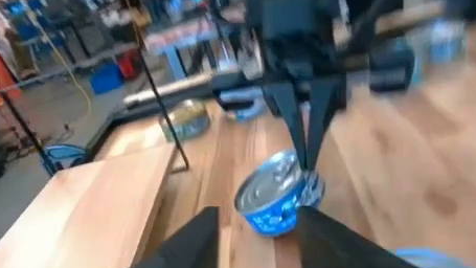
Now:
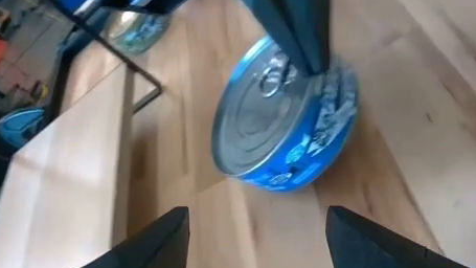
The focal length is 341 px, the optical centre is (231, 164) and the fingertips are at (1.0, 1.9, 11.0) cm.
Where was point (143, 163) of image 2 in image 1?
[161, 209]
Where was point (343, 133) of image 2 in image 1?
[313, 204]
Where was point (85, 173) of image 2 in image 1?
[125, 199]
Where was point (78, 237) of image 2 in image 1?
[113, 235]
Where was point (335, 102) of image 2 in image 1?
[312, 187]
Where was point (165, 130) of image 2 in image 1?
[183, 193]
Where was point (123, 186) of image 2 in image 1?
[155, 213]
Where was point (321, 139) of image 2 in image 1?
[302, 201]
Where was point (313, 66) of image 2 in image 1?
[307, 165]
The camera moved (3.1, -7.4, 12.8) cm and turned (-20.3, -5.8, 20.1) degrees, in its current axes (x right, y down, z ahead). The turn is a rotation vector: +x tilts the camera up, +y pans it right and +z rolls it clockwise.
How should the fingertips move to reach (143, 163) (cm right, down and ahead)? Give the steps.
Same point in image 1: (161, 209)
Lens distortion: small
Without the rotation = (161, 209) rotated by (20.3, 5.8, -20.1) degrees = (194, 105)
Shift in y = 105 - 163 = -58 px
Pixels from centre = 105 - 164 = -59 px
Depth = (focal length · move down - pixels from centre · move ahead) / shift = (341 · (-7.4) - (-59) · 12.8) / (-58) = (-2523.4 - (-755.2)) / (-58) = -1768.2 / (-58) = 30.5 cm
Right of the camera = (x - centre x) · depth / focal length = (143 - 231) · 30.5 / 341 = -7.9 cm
Down from the camera = (y - centre y) · depth / focal length = (163 - 164) · 30.5 / 341 = -0.1 cm
From the fingertips = (right, down, depth) - fingertips = (-7.9, -0.1, 30.5) - (1.0, 1.9, 11.0) = (-8.9, -2.0, 19.5) cm
Between the fingers? no
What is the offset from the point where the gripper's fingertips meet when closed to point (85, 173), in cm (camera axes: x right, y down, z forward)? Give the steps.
Same point in image 1: (125, 199)
Lens distortion: small
Without the rotation = (125, 199) rotated by (20.3, 5.8, -20.1) degrees = (158, 108)
Shift in x = 158 - 85 = 73 px
Pixels from centre = 158 - 231 = -73 px
Depth = (focal length · move right - pixels from centre · move ahead) / shift = (341 · 3.1 - (-73) · 12.8) / 73 = (1057.1 - (-934.4)) / 73 = 1991.5 / 73 = 27.3 cm
Right of the camera = (x - centre x) · depth / focal length = (85 - 231) · 27.3 / 341 = -11.7 cm
Down from the camera = (y - centre y) · depth / focal length = (173 - 164) · 27.3 / 341 = 0.7 cm
From the fingertips = (right, down, depth) - fingertips = (-11.7, 0.7, 27.3) - (1.0, 1.9, 11.0) = (-12.7, -1.2, 16.3) cm
Between the fingers? no
